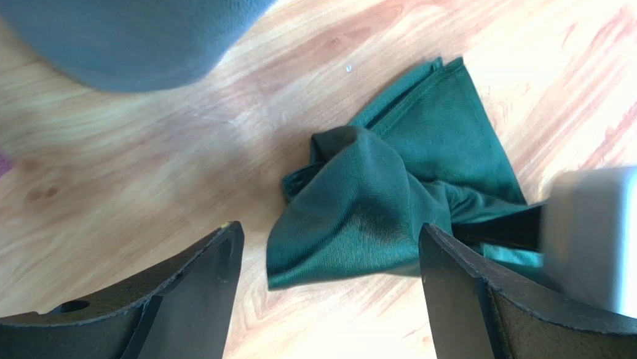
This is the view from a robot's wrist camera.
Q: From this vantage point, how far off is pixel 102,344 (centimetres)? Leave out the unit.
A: 6.0
